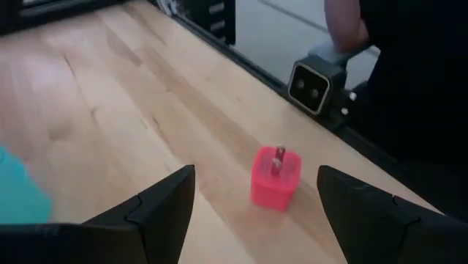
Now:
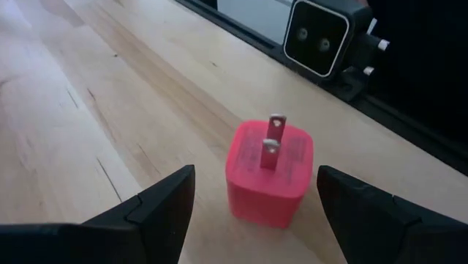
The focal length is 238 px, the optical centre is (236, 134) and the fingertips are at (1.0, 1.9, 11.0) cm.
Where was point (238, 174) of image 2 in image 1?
[258, 177]
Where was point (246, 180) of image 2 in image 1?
[263, 181]
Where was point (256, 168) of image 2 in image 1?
[268, 174]
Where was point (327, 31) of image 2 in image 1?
[316, 85]
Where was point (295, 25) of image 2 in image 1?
[295, 78]
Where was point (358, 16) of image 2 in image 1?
[335, 78]
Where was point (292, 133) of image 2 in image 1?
[289, 156]
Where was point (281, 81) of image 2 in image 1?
[286, 113]
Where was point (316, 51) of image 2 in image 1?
[310, 96]
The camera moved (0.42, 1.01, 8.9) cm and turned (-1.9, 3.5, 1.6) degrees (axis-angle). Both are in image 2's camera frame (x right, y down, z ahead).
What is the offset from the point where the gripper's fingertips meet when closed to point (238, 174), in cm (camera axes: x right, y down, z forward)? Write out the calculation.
In image 1: (258, 177)
Lens distortion: small
With the camera's turn undone = (258, 177) rotated by (1.9, -3.5, -1.6) degrees = (244, 168)
Shift in x = 244 − 238 = 6 px, too small to triangulate
Estimated depth ≈ 10.1 cm
Right of the camera = (x − centre x) × depth / focal length = (238 − 236) × 10.1 / 238 = 0.1 cm
Down from the camera = (y − centre y) × depth / focal length = (174 − 134) × 10.1 / 238 = 1.7 cm
From the fingertips = (right, down, depth) − fingertips = (0.1, 1.7, 10.1) − (1.0, 1.9, 11.0) = (-0.9, -0.2, -0.9) cm
Would the fingertips close on that exact spot? yes
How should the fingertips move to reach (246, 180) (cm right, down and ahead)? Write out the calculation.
In image 1: (263, 181)
Lens distortion: small
With the camera's turn undone = (263, 181) rotated by (1.9, -3.5, -1.6) degrees = (249, 172)
Shift in y = 172 − 180 = -8 px, too small to triangulate
Estimated depth ≈ 9.9 cm
Right of the camera = (x − centre x) × depth / focal length = (246 − 236) × 9.9 / 238 = 0.4 cm
Down from the camera = (y − centre y) × depth / focal length = (180 − 134) × 9.9 / 238 = 1.9 cm
From the fingertips = (right, down, depth) − fingertips = (0.4, 1.9, 9.9) − (1.0, 1.9, 11.0) = (-0.6, 0.0, -1.1) cm
Would the fingertips close on that exact spot? yes
